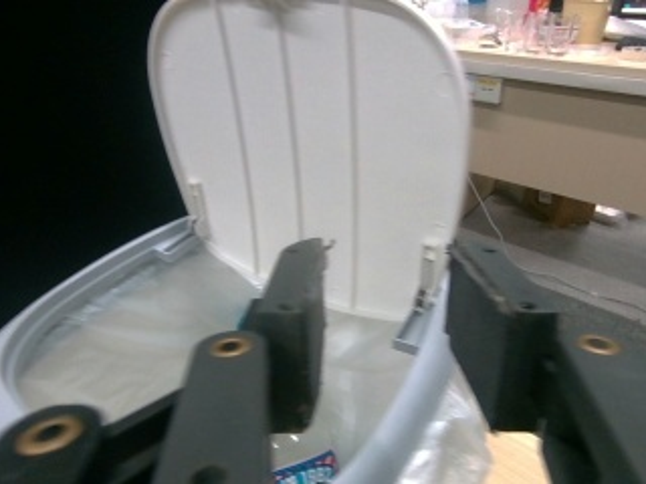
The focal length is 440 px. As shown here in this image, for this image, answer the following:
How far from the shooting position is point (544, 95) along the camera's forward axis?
4.120 ft

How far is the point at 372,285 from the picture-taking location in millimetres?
222

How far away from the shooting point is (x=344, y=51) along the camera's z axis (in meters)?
0.172

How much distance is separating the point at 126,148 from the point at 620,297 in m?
1.550

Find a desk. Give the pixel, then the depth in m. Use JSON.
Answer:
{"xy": [624, 111], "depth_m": 1.142}

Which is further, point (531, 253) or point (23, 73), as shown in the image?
point (531, 253)

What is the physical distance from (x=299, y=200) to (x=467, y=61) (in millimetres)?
1326

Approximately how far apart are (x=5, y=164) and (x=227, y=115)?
82.0cm

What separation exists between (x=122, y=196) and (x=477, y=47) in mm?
1132

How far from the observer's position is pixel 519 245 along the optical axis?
1.692 meters

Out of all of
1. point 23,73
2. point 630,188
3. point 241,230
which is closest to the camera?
point 241,230

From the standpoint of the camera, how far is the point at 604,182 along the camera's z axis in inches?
49.97

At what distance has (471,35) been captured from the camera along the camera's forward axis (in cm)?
141.5

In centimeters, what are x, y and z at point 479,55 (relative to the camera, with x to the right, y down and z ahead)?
(48.0, -57.2, 131.4)

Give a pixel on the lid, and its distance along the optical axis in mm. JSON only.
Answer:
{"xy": [324, 130], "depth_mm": 195}

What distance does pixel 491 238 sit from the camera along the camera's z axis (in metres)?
1.742

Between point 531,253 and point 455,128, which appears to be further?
point 531,253

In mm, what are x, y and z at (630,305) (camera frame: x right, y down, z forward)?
(1016, 210, 1383)

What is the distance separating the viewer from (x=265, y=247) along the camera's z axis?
253 mm
